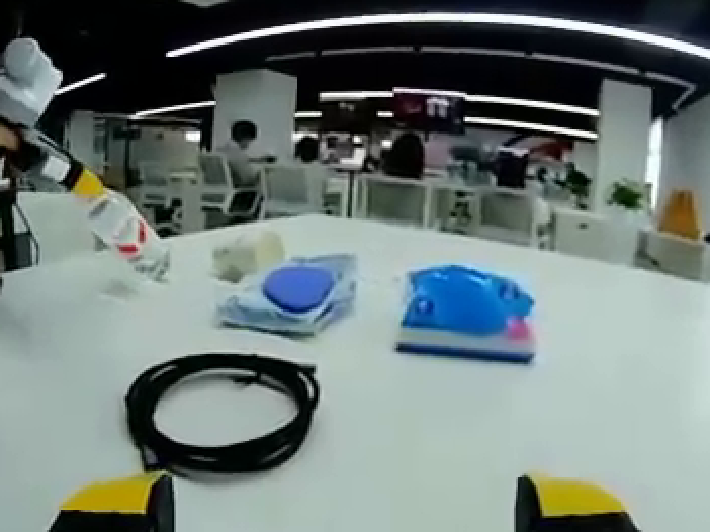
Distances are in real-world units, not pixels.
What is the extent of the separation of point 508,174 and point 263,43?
402.4 centimetres

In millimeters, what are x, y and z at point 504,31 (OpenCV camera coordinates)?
(1867, -2907, 4508)

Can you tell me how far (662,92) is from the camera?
446.9cm

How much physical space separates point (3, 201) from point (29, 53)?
52.2 cm

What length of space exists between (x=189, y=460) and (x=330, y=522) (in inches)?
3.33

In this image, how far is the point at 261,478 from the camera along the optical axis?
210 mm

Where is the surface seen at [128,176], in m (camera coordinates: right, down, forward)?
(-3.085, -1.267, 5.230)

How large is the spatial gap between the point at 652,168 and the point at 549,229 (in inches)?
117.89

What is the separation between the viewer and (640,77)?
4429 millimetres

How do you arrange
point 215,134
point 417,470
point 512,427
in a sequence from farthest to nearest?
point 215,134 > point 512,427 > point 417,470

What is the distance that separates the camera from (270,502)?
0.630ft

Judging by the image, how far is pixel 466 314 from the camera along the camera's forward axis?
394 millimetres

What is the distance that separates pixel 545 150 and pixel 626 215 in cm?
204.0

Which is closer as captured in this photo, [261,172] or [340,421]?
[340,421]

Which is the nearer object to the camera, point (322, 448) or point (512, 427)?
point (322, 448)

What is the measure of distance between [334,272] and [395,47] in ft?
19.141

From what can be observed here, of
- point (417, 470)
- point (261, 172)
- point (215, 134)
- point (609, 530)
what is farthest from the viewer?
point (215, 134)

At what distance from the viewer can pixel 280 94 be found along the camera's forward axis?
5.566 metres

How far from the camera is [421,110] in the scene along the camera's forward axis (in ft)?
14.555

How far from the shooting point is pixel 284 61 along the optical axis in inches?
229.08

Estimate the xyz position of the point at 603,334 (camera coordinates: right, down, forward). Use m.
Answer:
(0.313, 0.081, 0.469)

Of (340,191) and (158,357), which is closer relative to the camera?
(158,357)

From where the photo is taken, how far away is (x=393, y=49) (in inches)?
215.57
